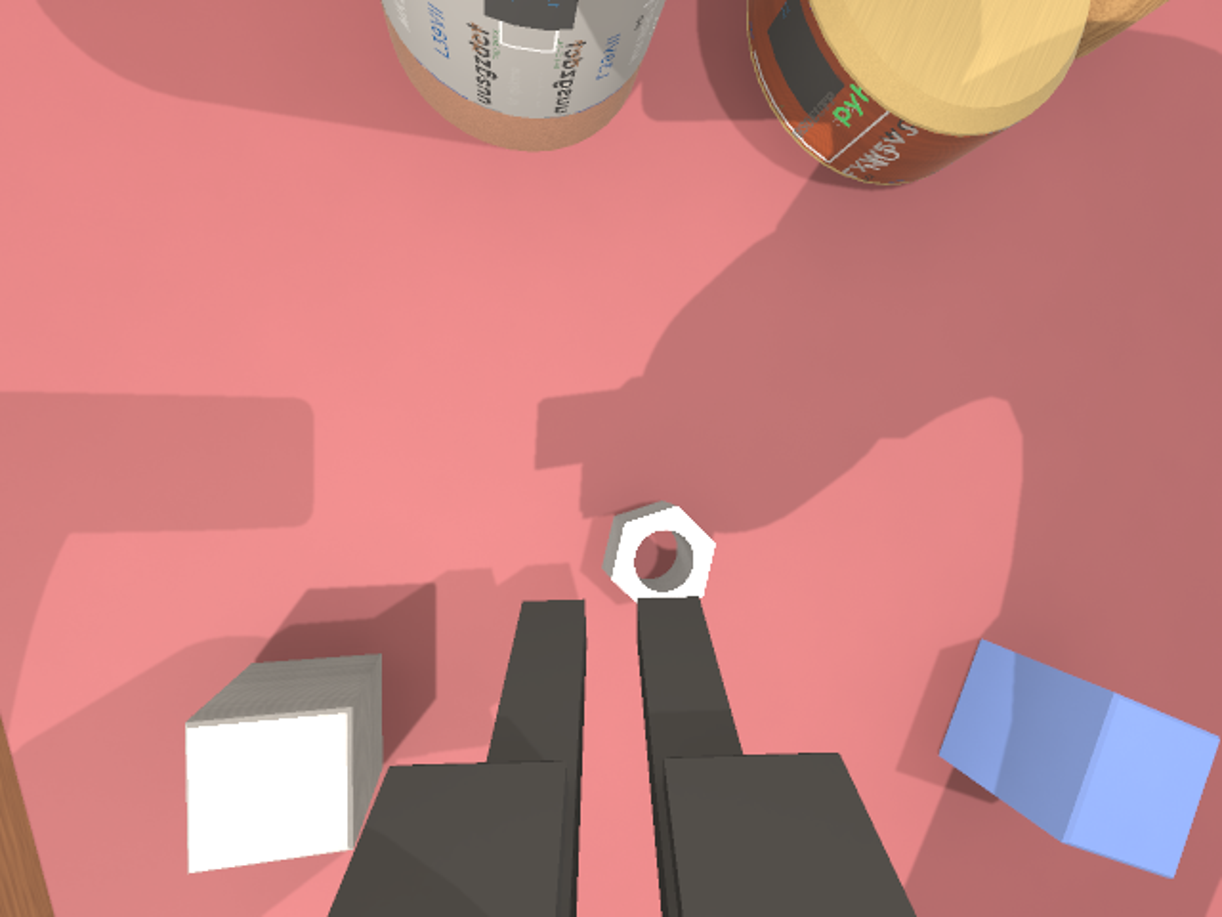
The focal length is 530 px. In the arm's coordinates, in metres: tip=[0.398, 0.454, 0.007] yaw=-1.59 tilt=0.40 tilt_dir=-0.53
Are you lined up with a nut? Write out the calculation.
Nut: at (686, 556)
Going straight down, the gripper lands at: (582, 573)
Gap right in the image ≈ 0.028 m
Gap up in the image ≈ 0.005 m
Image right, in the arm's axes = (cos(yaw), sin(yaw)) = (cos(-1.59), sin(-1.59)) = (-0.019, -1.000)
Image up, in the arm's axes = (-sin(yaw), cos(yaw)) = (1.000, -0.019)
Move = gap right × image right + gap up × image up = 0.028 × (-0.019, -1.000) + 0.005 × (1.000, -0.019) = (0.004, -0.028) m
New position = tip + move = (0.398, 0.454) + (0.004, -0.028) = (0.402, 0.426) m
Length of the move = √(0.004² + (-0.028)²) = 0.028 m
Lined up (within 0.02 m)? 0.028 ≥ 0.02, so no
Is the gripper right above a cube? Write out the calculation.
Cube: at (1079, 759)
Going straight down, the gripper lands at: (582, 573)
Gap right in the image ≈ 0.125 m
Gap up in the image ≈ -0.049 m
Image right, in the arm's axes = (cos(yaw), sin(yaw)) = (cos(-1.59), sin(-1.59)) = (-0.019, -1.000)
Image up, in the arm's axes = (-sin(yaw), cos(yaw)) = (1.000, -0.019)
Move = gap right × image right + gap up × image up = 0.125 × (-0.019, -1.000) + (-0.049) × (1.000, -0.019) = (-0.051, -0.124) m
New position = tip + move = (0.398, 0.454) + (-0.051, -0.124) = (0.347, 0.330) m
Length of the move = √((-0.051)² + (-0.124)²) = 0.134 m
Lined up (within 0.02 m)? 0.134 ≥ 0.02, so no
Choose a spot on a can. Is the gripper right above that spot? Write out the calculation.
Can: at (907, 75)
Going straight down, the gripper lands at: (582, 573)
Gap right in the image ≈ 0.076 m
Gap up in the image ≈ 0.122 m
Image right, in the arm's axes = (cos(yaw), sin(yaw)) = (cos(-1.59), sin(-1.59)) = (-0.019, -1.000)
Image up, in the arm's axes = (-sin(yaw), cos(yaw)) = (1.000, -0.019)
Move = gap right × image right + gap up × image up = 0.076 × (-0.019, -1.000) + 0.122 × (1.000, -0.019) = (0.121, -0.078) m
New position = tip + move = (0.398, 0.454) + (0.121, -0.078) = (0.519, 0.376) m
Length of the move = √(0.121² + (-0.078)²) = 0.144 m
Lined up (within 0.02 m)? 0.144 ≥ 0.02, so no
